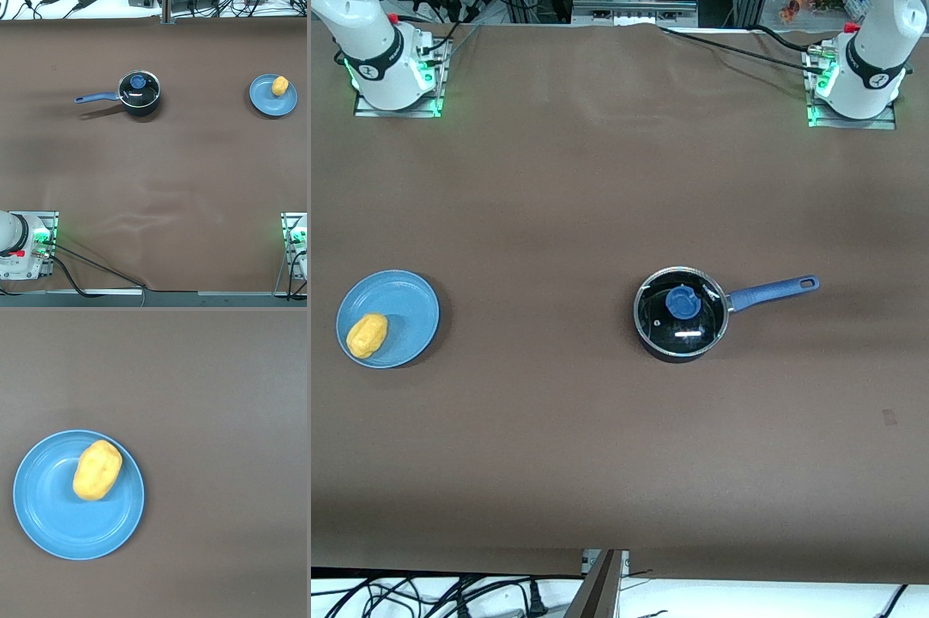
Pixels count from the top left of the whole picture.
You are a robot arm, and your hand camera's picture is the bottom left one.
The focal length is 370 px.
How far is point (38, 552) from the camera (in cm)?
59.7
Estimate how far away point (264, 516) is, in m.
0.577
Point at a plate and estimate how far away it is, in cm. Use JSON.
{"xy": [56, 523], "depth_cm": 58.2}
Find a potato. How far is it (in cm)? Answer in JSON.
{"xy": [96, 470], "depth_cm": 52.6}
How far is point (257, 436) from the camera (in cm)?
56.4
